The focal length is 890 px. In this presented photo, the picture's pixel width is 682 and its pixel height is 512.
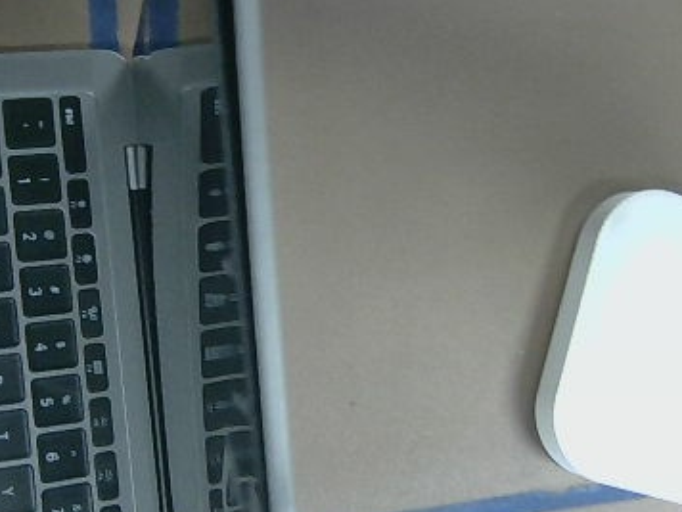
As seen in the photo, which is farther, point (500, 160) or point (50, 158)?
point (500, 160)

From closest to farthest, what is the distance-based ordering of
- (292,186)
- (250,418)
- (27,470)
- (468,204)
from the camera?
1. (250,418)
2. (27,470)
3. (292,186)
4. (468,204)

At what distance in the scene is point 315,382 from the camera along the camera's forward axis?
0.335 metres

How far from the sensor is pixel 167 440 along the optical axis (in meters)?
0.315

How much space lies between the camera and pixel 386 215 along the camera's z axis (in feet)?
1.129

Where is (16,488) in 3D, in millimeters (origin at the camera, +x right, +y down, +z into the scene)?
(-111, 79, 299)

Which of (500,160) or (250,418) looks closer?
(250,418)

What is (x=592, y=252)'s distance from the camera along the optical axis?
35.9 centimetres

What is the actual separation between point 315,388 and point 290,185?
0.252 ft

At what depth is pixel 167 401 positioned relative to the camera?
0.315m

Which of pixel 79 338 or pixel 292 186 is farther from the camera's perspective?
pixel 292 186

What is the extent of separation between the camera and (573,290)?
14.25 inches

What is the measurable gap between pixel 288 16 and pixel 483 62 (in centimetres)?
8.1

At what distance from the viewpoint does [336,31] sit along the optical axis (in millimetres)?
338

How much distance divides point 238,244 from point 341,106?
0.226 m

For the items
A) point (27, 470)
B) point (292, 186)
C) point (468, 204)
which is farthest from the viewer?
point (468, 204)

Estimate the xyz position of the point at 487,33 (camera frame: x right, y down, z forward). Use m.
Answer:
(0.058, -0.088, 0.357)

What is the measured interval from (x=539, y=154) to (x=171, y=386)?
17.2 centimetres

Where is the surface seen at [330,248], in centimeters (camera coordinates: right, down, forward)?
(-0.4, -0.3, 33.7)

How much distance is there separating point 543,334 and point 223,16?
0.273 m

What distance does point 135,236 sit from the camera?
31.2 centimetres

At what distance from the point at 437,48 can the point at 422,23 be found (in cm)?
1.1

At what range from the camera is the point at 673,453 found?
36.5 cm
